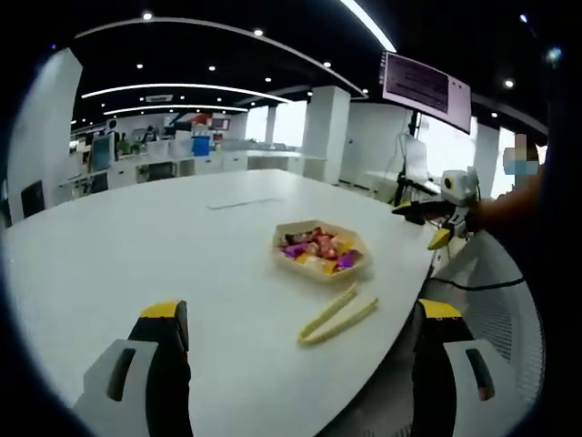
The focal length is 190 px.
Along the camera's viewing axis, the surface at [424, 137] is 3.48 meters out.
The surface at [424, 137] and the surface at [265, 238] sit about 4.70 meters from each other.
The distance from the camera to the surface at [195, 81] is 3.47 meters.
From the viewpoint of this photo, the surface at [265, 238] is 0.44 meters away.
Looking through the camera, the surface at [377, 139] is about 4.32 meters away.
When the surface at [360, 163] and the surface at [336, 199] are compared by camera distance, the farther is the surface at [360, 163].
The surface at [343, 302] is at a depth of 0.27 meters.
The vector from the surface at [377, 139] to the surface at [336, 199] has a length of 4.42 meters.
